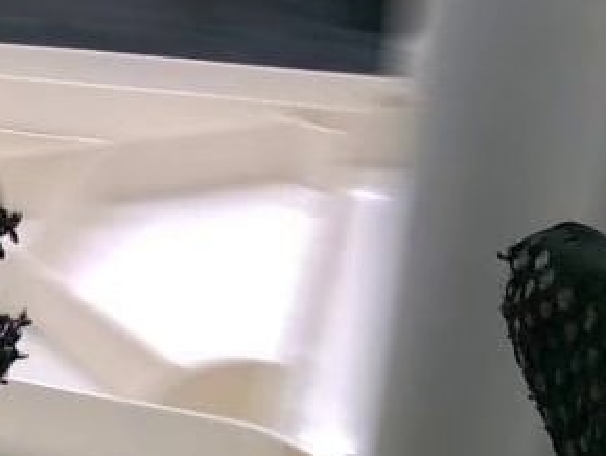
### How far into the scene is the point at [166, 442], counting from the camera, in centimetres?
21.0 centimetres

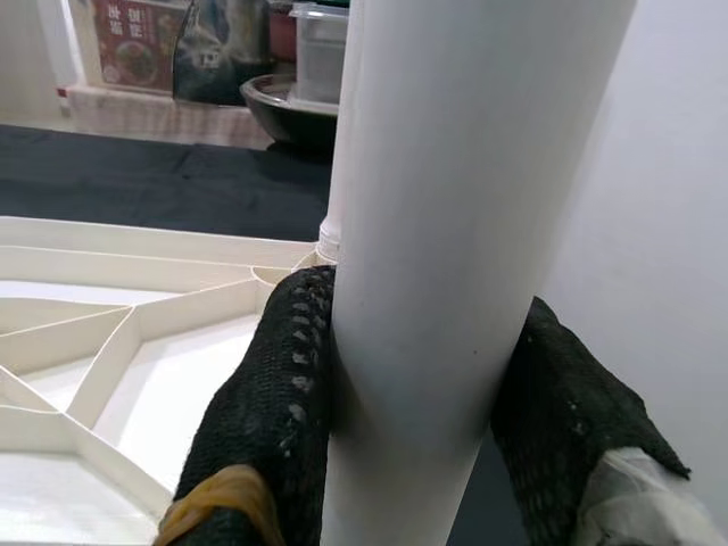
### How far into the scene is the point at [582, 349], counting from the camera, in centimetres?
6.9 centimetres

